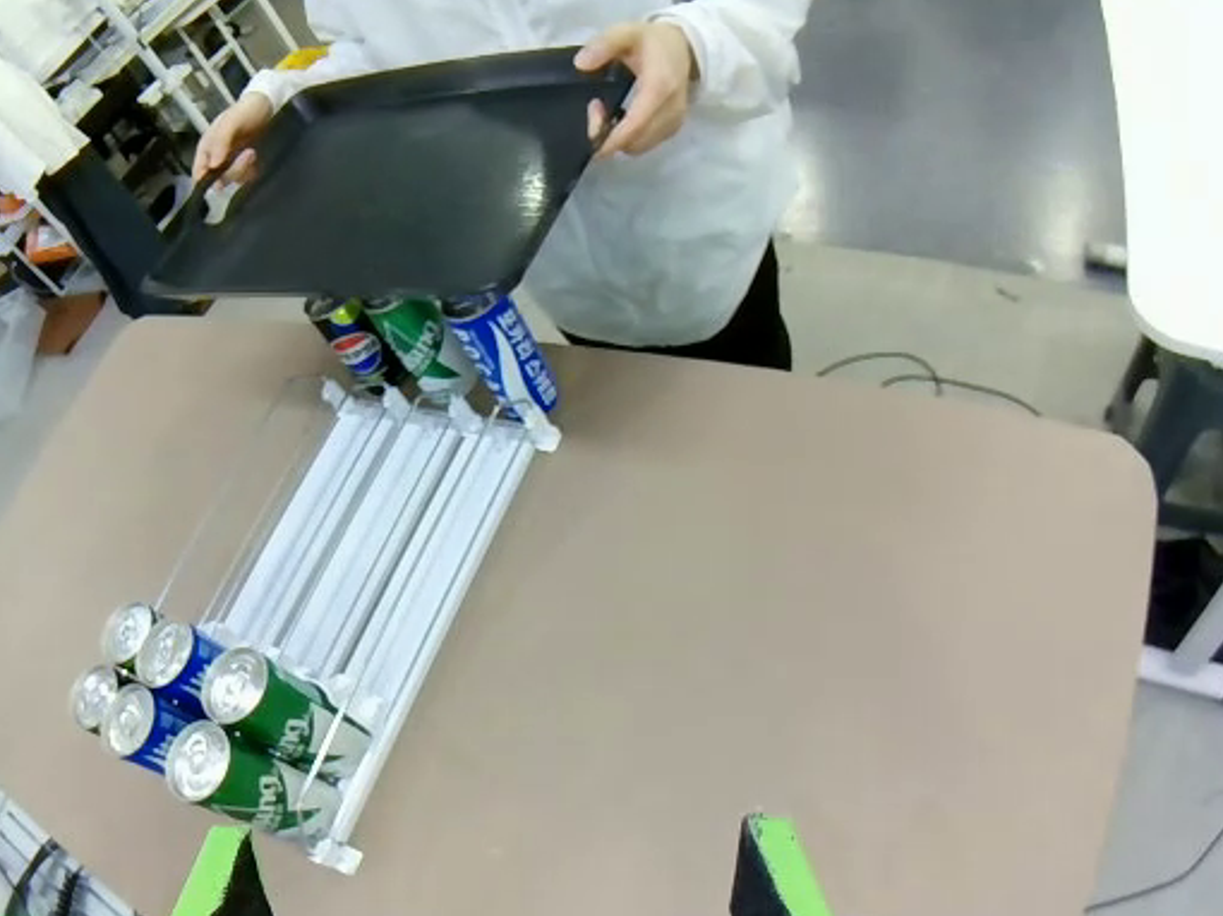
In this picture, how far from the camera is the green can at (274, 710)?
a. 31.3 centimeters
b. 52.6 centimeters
b. 52.6 centimeters
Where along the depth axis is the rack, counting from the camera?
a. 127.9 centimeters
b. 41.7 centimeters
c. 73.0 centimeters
c. 73.0 centimeters
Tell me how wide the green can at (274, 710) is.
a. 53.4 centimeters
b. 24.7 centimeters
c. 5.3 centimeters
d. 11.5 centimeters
c. 5.3 centimeters
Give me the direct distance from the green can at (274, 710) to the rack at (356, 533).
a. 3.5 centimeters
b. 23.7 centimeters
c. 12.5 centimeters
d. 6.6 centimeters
b. 23.7 centimeters
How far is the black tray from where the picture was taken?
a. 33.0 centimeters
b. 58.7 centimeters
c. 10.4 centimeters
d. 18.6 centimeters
b. 58.7 centimeters
